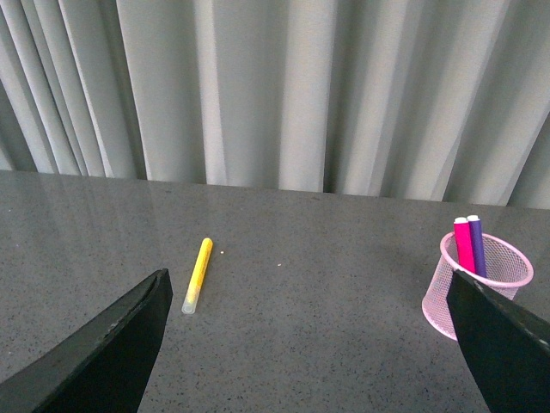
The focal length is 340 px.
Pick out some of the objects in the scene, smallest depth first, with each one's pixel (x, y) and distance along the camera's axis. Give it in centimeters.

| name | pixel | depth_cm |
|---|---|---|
| purple marker | [474, 222] | 35.3 |
| pink marker | [461, 227] | 36.4 |
| yellow marker | [198, 275] | 43.9 |

